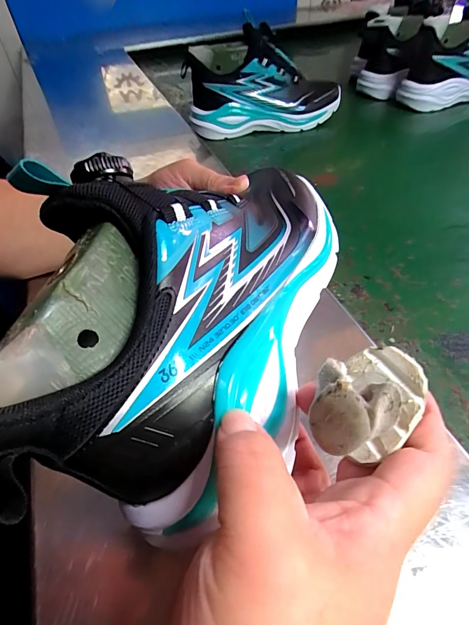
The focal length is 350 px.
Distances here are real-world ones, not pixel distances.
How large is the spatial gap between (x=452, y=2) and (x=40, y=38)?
125.9 cm

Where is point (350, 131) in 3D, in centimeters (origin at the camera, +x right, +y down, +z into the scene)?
(20.1, -31.5, 61.3)

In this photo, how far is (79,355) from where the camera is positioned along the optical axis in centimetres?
12.5

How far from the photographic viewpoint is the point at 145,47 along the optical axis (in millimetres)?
936

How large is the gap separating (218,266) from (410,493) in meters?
0.116

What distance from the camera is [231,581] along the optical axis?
82 millimetres

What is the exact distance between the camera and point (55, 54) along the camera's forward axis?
1.070 m

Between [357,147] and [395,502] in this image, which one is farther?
[357,147]

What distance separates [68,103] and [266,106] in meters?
0.904

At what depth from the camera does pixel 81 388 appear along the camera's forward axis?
11.8 cm

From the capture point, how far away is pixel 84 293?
0.129 metres

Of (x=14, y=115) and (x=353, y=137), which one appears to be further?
(x=14, y=115)

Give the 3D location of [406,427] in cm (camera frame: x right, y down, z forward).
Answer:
(6.5, 4.3, 13.4)

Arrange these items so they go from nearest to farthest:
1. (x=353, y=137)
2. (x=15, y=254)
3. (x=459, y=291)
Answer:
(x=15, y=254)
(x=459, y=291)
(x=353, y=137)

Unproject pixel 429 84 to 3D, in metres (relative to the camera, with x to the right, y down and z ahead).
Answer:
(0.328, -0.383, 0.593)

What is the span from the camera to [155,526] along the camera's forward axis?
134 millimetres

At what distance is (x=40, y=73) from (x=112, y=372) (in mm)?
1361

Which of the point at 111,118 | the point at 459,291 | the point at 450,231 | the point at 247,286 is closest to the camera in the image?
the point at 247,286

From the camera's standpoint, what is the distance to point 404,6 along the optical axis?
70.8 cm

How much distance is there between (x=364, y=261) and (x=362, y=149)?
433mm

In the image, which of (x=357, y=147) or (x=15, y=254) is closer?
(x=15, y=254)

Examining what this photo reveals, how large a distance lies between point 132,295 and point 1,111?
125.2 cm

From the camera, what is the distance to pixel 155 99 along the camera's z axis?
1.098m
